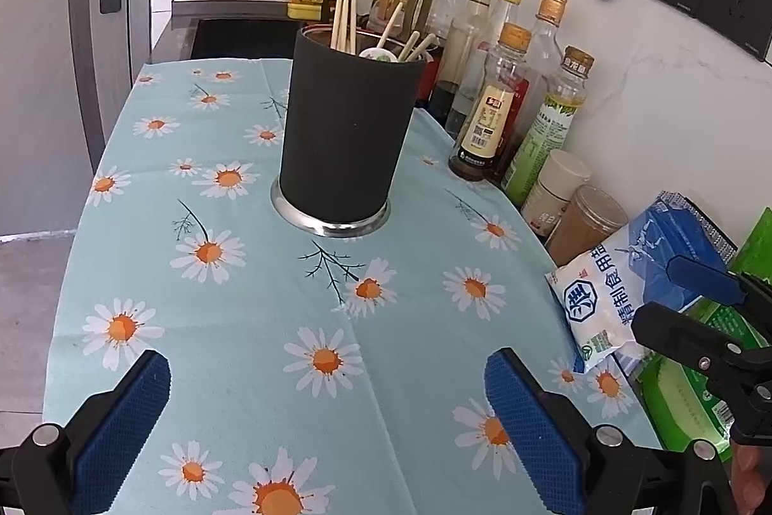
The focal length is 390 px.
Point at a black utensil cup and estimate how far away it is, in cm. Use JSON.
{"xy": [351, 105], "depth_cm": 27.7}
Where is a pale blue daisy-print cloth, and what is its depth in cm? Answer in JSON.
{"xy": [329, 454], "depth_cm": 21.5}
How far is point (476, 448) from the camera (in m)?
0.226
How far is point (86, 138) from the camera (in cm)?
115.0
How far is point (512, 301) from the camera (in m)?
0.328
